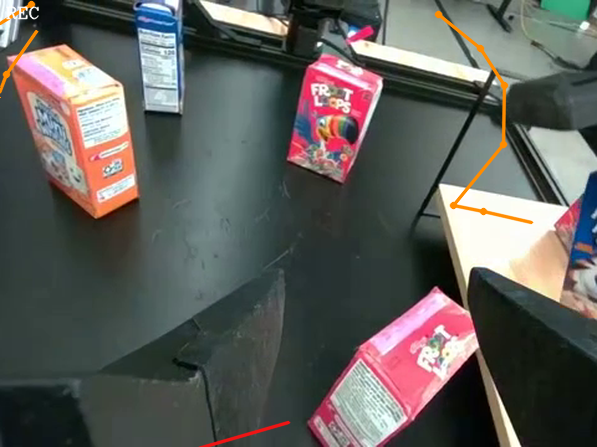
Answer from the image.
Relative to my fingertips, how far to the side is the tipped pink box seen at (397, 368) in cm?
1.3 right

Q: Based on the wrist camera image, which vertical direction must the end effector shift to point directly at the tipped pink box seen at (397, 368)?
down

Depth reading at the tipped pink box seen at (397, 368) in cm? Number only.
20.1

